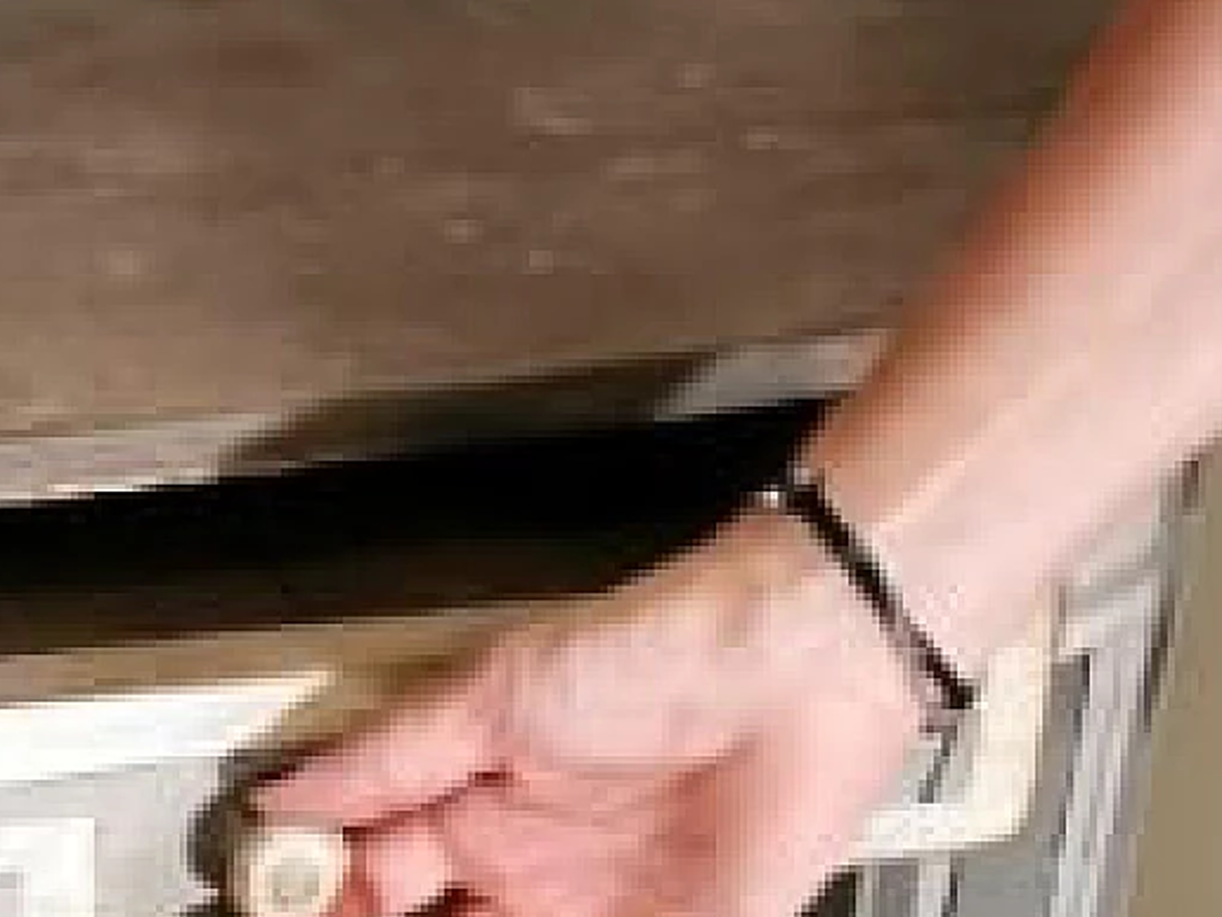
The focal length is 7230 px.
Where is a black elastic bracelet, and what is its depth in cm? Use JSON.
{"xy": [875, 592], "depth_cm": 148.0}
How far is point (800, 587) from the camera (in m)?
1.479
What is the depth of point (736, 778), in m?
1.511
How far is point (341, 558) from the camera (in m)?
1.543
